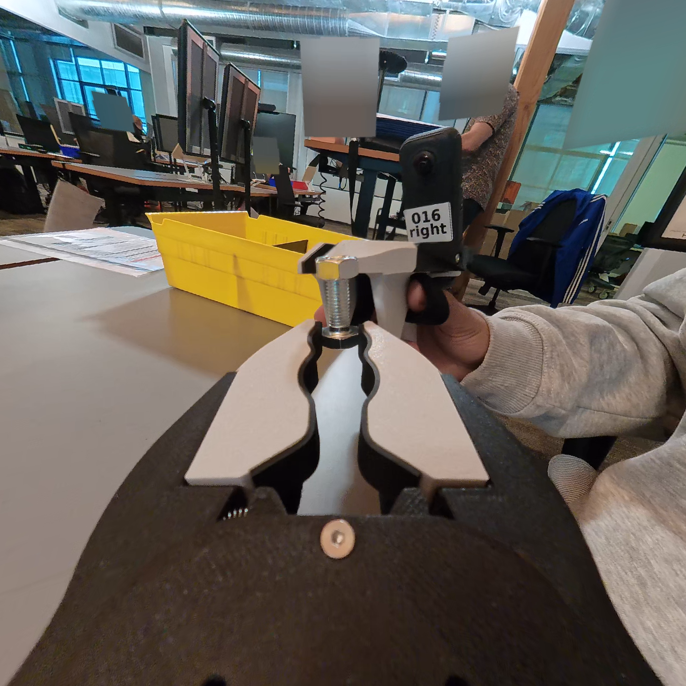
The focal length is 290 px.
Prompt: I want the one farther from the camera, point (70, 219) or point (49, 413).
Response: Point (70, 219).

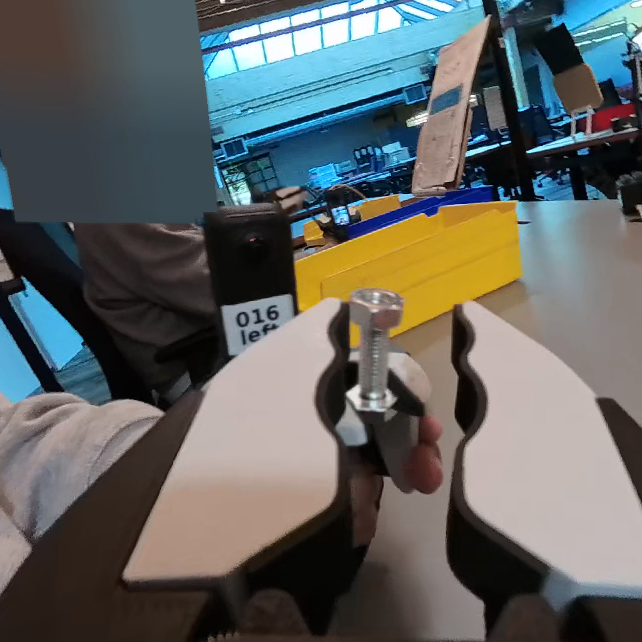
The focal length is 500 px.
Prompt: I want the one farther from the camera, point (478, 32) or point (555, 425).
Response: Point (478, 32).

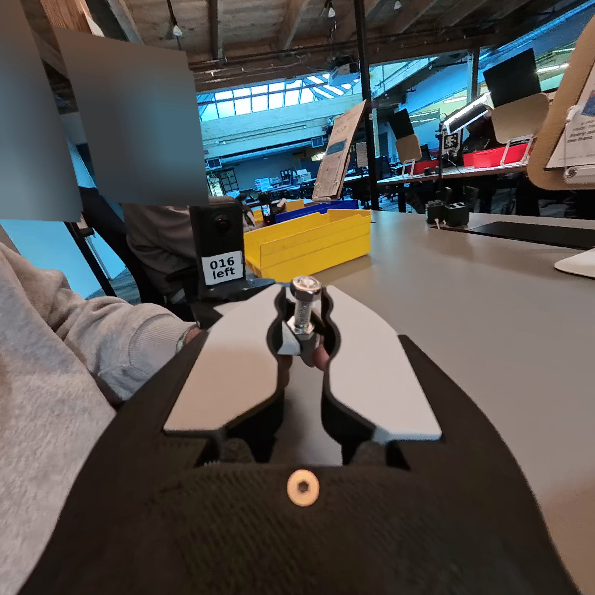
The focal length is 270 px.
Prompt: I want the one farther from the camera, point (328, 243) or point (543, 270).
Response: Point (328, 243).

